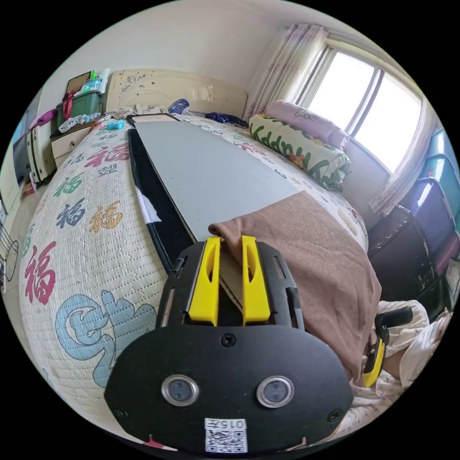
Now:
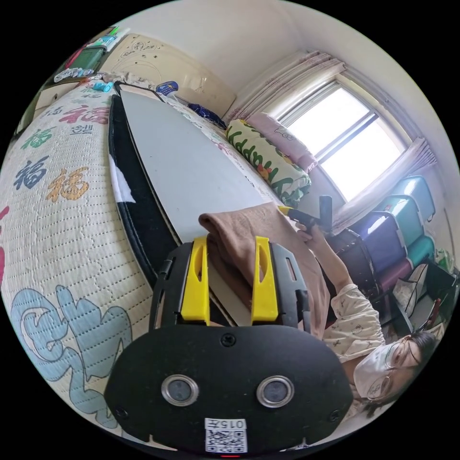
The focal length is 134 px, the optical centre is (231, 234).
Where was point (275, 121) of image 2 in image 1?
[293, 105]
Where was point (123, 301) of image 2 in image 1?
[152, 300]
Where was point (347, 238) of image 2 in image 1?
[399, 217]
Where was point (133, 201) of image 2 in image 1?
[160, 220]
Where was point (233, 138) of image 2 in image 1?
[257, 134]
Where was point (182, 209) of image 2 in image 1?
[203, 218]
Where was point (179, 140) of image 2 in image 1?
[199, 153]
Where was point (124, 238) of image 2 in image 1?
[154, 251]
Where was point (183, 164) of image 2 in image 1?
[203, 176]
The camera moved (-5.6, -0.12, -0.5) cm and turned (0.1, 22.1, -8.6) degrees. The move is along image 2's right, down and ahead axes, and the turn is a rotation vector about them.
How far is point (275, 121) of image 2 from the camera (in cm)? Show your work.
Same point in image 1: (293, 105)
Lens distortion: too large to triangulate
Depth ≈ 117.7 cm
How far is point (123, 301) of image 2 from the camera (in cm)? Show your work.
Same point in image 1: (152, 300)
Lens distortion: too large to triangulate
Depth ≈ 10.5 cm
